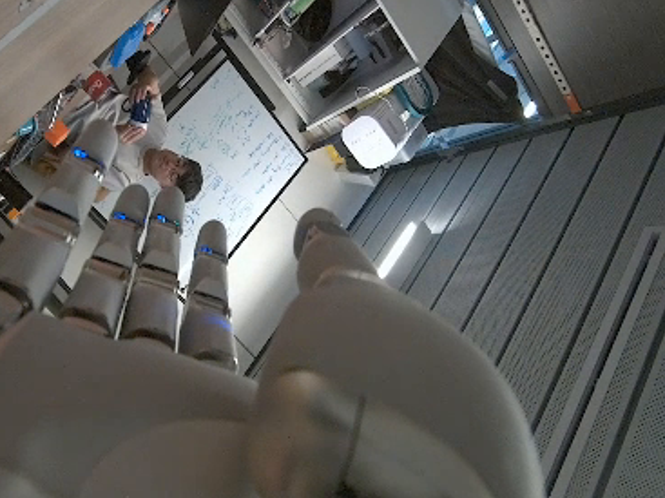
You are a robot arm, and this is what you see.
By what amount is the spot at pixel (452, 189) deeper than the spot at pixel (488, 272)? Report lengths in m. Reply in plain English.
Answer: Something like 0.62 m.
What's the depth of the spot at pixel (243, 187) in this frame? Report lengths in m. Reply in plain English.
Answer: Estimated at 2.28 m.
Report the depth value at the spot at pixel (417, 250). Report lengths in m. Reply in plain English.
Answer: That's 2.42 m.
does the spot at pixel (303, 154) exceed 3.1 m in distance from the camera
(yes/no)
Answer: No.
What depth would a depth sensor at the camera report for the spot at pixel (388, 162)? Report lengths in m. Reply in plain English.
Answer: It's roughly 2.36 m from the lens.
